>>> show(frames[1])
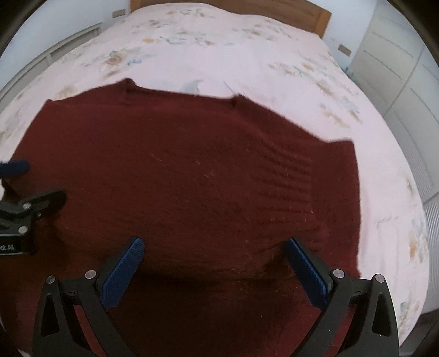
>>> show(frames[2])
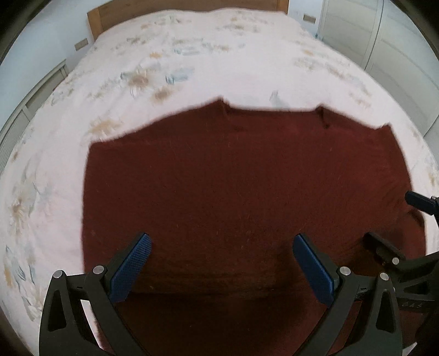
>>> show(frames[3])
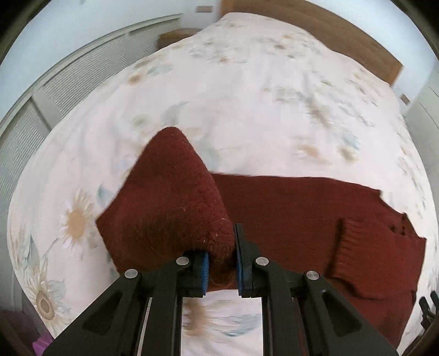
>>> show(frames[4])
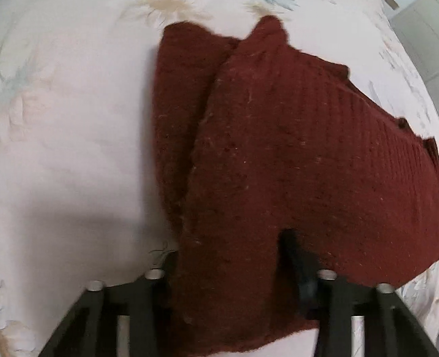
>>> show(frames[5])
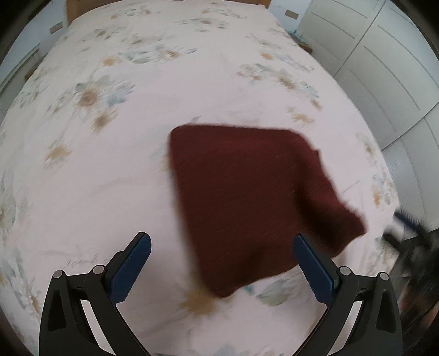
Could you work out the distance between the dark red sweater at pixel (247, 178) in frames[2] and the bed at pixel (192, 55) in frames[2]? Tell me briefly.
About 41.4 cm, straight-line.
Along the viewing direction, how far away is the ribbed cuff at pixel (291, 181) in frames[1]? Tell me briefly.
Around 14.8 cm.
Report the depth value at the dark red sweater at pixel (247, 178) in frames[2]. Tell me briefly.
It's 16.0 cm away.
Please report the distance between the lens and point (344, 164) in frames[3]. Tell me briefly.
It's 36.2 cm away.
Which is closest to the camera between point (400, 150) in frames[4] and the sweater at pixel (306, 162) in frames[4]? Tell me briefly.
I'd say the sweater at pixel (306, 162) in frames[4].
